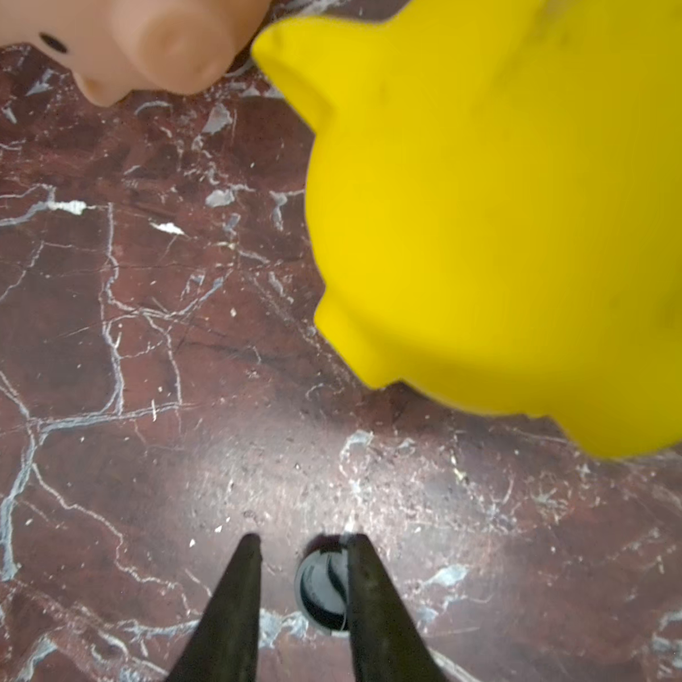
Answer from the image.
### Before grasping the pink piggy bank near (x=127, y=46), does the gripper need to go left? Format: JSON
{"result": true}

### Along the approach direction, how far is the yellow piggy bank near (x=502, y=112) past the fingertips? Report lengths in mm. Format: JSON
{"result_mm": 11}

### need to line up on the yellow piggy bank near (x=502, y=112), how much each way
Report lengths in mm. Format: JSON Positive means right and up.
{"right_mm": 33, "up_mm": 90}

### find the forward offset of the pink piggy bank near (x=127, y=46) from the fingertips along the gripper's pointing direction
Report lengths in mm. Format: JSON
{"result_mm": 72}

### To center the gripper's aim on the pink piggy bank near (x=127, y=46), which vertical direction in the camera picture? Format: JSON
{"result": "up"}

